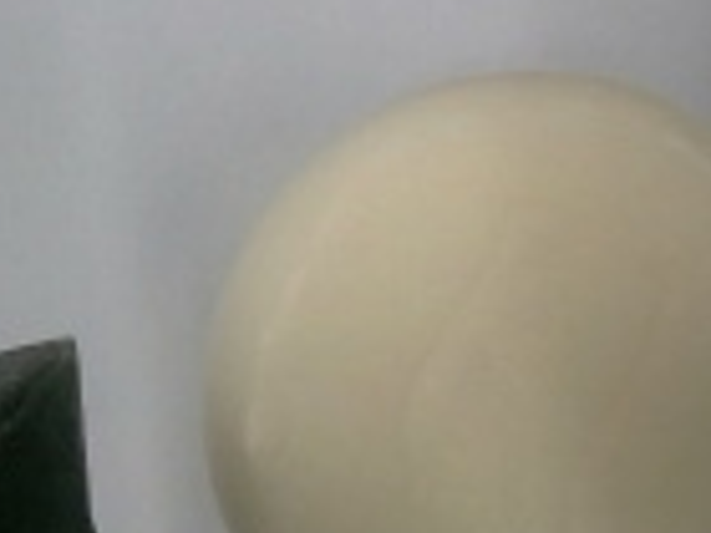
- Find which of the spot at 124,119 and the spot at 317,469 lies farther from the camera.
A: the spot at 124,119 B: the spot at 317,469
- A
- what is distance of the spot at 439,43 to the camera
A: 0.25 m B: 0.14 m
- B
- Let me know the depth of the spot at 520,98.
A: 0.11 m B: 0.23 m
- A
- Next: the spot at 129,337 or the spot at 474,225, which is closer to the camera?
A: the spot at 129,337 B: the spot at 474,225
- B
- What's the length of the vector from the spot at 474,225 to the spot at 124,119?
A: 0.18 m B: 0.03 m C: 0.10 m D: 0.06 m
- D
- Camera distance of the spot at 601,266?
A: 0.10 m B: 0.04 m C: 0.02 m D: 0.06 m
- A
